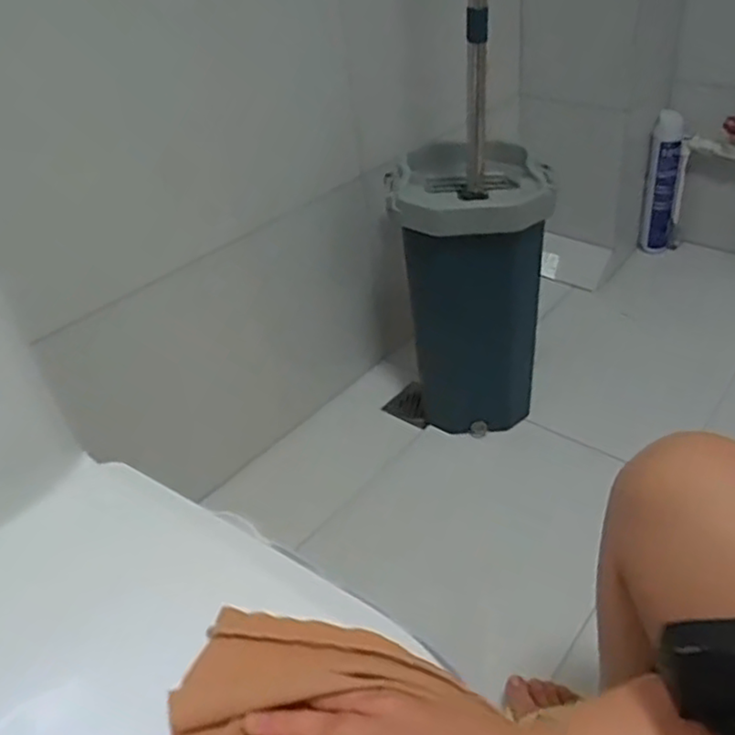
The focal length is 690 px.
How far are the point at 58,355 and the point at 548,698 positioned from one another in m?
1.056

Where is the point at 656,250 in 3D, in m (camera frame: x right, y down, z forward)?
(0.768, -0.312, 1.761)

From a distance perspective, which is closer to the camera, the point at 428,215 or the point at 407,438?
the point at 428,215

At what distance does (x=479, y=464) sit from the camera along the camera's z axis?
4.402 ft

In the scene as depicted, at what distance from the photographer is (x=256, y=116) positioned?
4.046ft

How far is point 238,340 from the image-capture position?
1.438 m

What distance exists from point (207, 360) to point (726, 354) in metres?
1.173

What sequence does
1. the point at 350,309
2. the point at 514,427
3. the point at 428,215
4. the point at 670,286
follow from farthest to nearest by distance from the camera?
1. the point at 670,286
2. the point at 350,309
3. the point at 514,427
4. the point at 428,215

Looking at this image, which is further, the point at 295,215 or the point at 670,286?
the point at 670,286

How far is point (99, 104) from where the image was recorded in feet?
4.207

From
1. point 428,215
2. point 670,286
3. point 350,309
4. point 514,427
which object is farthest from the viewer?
point 670,286

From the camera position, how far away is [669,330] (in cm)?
158.9

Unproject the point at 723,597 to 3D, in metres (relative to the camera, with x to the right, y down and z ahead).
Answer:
(0.233, 0.150, 0.440)

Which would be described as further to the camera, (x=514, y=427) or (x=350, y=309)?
(x=350, y=309)

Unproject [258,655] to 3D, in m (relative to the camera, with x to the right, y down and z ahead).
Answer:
(-0.060, 0.162, 0.412)

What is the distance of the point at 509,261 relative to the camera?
3.419ft

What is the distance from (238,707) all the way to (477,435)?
921 millimetres

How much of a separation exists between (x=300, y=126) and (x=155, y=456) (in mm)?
702

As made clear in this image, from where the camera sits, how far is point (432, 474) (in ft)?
4.520

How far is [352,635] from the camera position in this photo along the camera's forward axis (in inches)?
16.54

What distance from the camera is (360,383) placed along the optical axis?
140.2 centimetres

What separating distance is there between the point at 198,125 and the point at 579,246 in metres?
1.006

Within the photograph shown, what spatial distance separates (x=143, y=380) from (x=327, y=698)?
1.131m
